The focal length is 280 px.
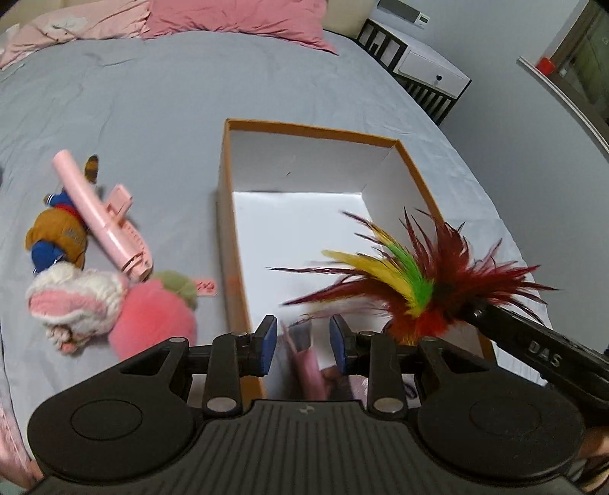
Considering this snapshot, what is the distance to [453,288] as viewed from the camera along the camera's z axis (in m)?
0.179

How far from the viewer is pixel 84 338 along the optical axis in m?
0.199

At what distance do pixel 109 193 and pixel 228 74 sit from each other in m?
0.412

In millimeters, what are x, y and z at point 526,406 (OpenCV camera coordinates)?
(55, 38, 47)

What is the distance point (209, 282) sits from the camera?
0.950ft

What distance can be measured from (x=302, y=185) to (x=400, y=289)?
234 mm

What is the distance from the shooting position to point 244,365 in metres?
0.097

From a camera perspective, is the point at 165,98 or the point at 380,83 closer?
the point at 165,98

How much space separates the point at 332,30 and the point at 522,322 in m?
1.404

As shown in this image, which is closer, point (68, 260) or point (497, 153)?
point (68, 260)

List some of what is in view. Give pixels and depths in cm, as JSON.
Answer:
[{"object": "feather shuttlecock", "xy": [415, 289], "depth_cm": 18.3}, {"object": "open cardboard box", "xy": [228, 213], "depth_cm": 21.8}, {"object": "bed", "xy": [152, 107], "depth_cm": 40.5}, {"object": "pink plastic gadget", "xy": [103, 213], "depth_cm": 23.8}]

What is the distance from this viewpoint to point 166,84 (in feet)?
1.478

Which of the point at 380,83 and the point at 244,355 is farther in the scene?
the point at 380,83

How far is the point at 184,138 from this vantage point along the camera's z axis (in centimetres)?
38.6

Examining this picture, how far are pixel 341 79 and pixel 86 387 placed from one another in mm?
857

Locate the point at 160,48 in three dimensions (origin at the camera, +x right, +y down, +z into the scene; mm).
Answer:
(-399, -562, 534)

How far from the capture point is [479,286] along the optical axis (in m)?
0.168

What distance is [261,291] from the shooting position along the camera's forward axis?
30.2cm
